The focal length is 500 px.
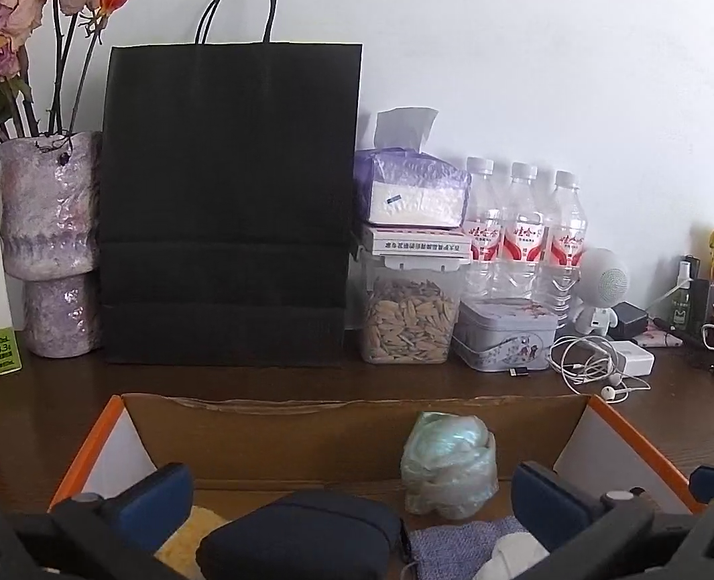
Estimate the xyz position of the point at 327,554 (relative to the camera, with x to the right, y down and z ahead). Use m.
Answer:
(-0.011, 0.096, 0.165)

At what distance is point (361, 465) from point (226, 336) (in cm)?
23.4

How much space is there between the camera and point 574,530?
94mm

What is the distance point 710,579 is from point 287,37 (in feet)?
1.981

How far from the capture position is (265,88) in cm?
45.0

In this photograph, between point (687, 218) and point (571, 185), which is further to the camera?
point (687, 218)

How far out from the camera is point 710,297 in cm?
65.5

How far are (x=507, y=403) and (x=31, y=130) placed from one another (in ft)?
1.634

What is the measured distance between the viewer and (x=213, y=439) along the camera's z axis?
0.301 meters

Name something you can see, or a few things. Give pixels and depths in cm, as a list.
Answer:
- seed jar [410, 312]: 51.9 cm
- paper bag [228, 205]: 47.0 cm
- table [41, 405]: 38.8 cm
- cardboard box [356, 432]: 31.3 cm
- crumpled plastic bag [446, 463]: 27.9 cm
- pouch [300, 540]: 17.4 cm

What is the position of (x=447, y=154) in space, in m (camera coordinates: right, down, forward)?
(0.111, -0.169, 0.600)

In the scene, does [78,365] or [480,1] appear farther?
[480,1]

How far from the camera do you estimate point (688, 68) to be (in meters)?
0.614

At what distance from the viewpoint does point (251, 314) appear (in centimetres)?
49.7

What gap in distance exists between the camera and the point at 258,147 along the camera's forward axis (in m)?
0.461

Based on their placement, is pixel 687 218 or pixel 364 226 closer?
pixel 364 226

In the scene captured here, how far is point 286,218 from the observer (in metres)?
0.478

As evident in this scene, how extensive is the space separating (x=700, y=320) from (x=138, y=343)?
78.5cm
